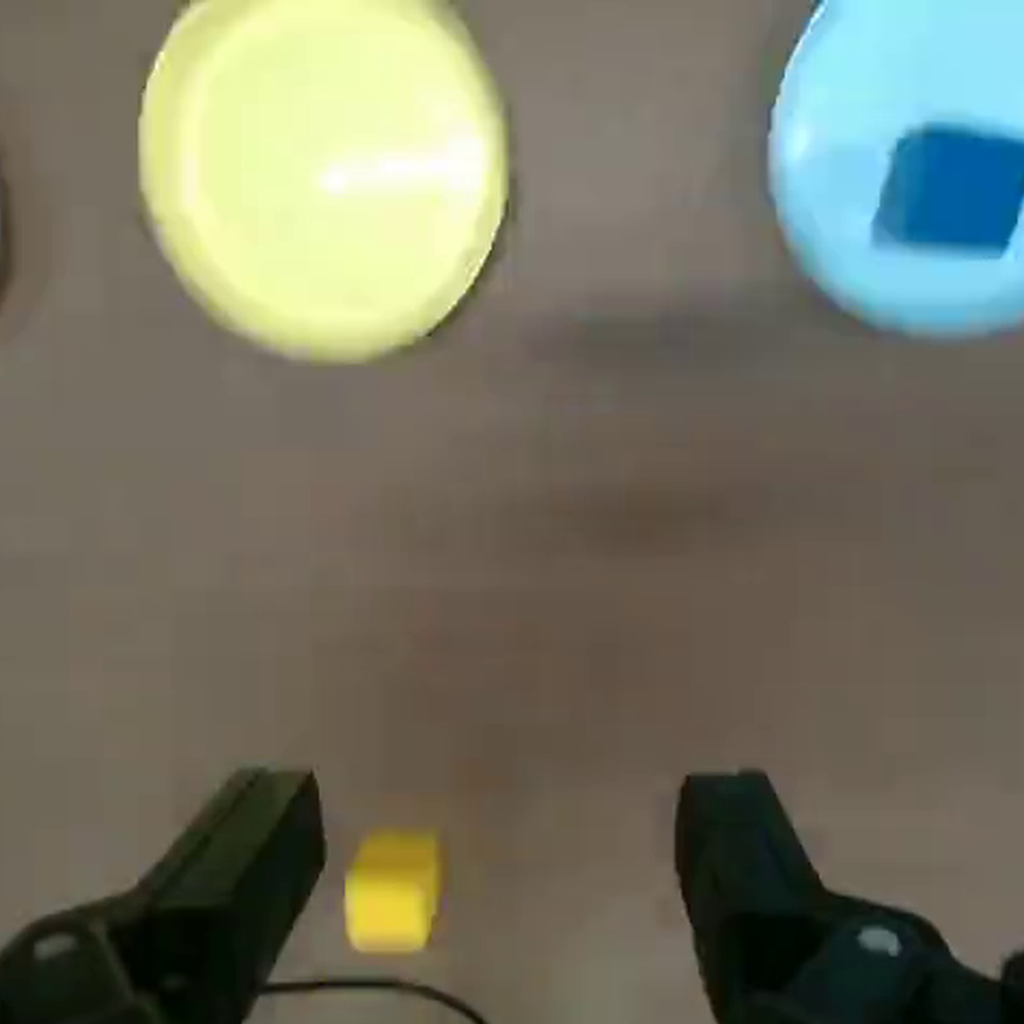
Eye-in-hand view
Prompt: Kindly provide the distance between the small solid dark-blue cube located at (956,184) and the yellow plate located at (324,162). No need to be exact.
Response: About 30 centimetres.

Prompt: Work out how far the yellow cube located at (395,872) is from the camera's viewpoint. No need to be exact.
Response: About 53 centimetres.

Prompt: How wide is the small solid dark-blue cube located at (956,184) from the gripper's point of view? No need to be exact.
Response: About 6 centimetres.

Prompt: To pick up the yellow cube located at (395,872), how wide is it across? No need to be exact.
Response: About 6 centimetres.

